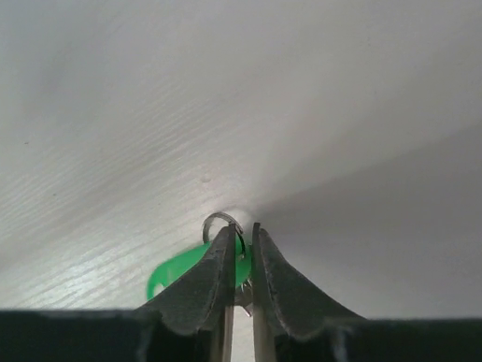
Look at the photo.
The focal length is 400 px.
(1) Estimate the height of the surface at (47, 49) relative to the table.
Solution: approximately 0.000 meters
